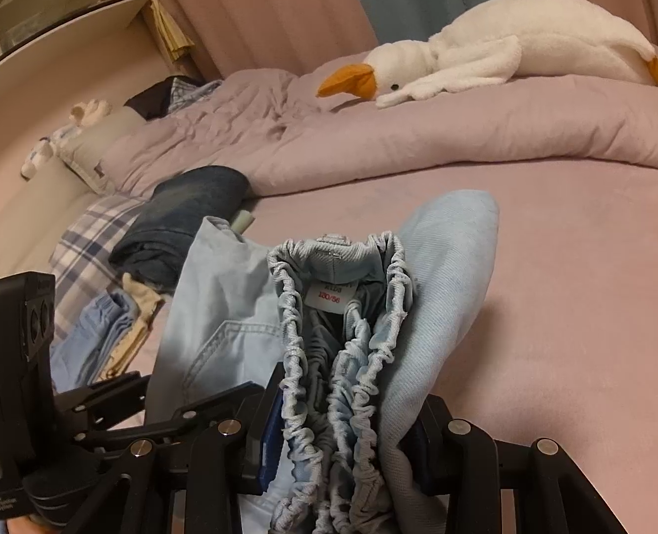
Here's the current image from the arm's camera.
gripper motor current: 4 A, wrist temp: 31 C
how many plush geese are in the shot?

Just one.

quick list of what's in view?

A bed with pink bedding, a plush bird, pillows, folded clothes, light blue denim held up front, curtains and black gripper parts.

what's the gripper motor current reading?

4 A

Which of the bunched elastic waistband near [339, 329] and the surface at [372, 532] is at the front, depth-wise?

The surface at [372, 532].

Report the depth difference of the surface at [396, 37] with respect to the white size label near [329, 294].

Approx. 29.7 in.

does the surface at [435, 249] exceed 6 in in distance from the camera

No.

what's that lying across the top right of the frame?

It's a white stuffed toy bird with an orange beak.

